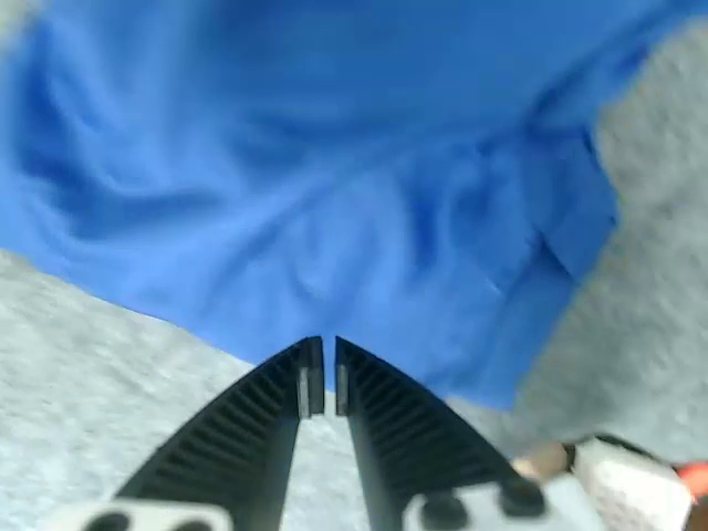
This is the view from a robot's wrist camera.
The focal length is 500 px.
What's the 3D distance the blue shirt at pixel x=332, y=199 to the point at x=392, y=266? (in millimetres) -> about 35 millimetres
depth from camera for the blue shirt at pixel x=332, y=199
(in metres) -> about 0.179 metres
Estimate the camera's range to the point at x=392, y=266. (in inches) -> about 7.6 inches
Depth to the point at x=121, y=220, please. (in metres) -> about 0.161 metres
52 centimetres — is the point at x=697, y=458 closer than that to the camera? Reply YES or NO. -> YES
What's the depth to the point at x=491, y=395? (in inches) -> about 8.0 inches
